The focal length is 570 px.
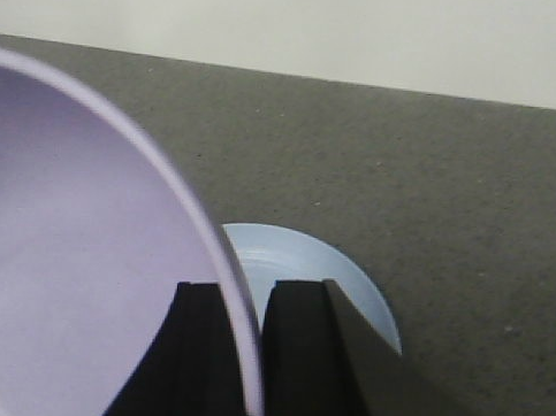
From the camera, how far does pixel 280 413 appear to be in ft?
0.266

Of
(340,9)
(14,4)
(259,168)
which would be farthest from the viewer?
(14,4)

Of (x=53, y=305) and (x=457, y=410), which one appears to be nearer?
(x=457, y=410)

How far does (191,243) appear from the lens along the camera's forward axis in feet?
0.438

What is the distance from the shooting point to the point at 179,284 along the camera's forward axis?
112mm

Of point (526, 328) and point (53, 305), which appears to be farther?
point (526, 328)

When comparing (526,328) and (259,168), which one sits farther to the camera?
(259,168)

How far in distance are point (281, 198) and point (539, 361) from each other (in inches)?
9.44

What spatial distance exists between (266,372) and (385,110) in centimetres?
56.1

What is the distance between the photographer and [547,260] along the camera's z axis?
1.497 ft

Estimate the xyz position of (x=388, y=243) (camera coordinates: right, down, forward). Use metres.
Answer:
(0.090, 0.028, 0.477)

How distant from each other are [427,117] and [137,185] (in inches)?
20.45

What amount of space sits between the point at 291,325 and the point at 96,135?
0.061m

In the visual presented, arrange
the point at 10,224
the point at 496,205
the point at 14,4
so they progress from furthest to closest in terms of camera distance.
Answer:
the point at 14,4, the point at 496,205, the point at 10,224

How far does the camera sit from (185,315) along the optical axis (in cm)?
9.9

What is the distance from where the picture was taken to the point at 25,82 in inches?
4.52

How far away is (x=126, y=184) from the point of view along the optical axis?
134mm

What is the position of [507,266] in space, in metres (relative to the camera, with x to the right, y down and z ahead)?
(0.175, 0.044, 0.454)

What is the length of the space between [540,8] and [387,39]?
5.87 inches

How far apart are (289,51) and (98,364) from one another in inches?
22.74

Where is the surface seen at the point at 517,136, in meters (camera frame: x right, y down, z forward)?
(0.235, -0.071, 0.573)

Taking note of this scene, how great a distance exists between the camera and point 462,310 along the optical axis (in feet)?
1.397

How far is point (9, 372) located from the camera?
0.155m
